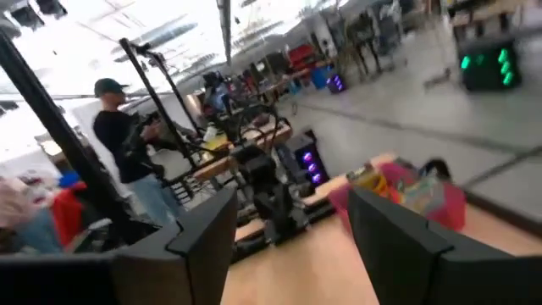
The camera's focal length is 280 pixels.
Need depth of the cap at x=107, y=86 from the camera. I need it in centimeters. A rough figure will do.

215 centimeters from the camera.

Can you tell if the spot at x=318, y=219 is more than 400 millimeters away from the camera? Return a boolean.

true

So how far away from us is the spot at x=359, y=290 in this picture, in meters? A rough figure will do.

0.48 meters from the camera.

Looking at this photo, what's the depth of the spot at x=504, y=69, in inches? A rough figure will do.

The camera is 107 inches from the spot at x=504, y=69.

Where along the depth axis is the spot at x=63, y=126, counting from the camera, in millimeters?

About 628 millimeters.

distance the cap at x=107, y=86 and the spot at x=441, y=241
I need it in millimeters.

Close to 2519 millimeters.

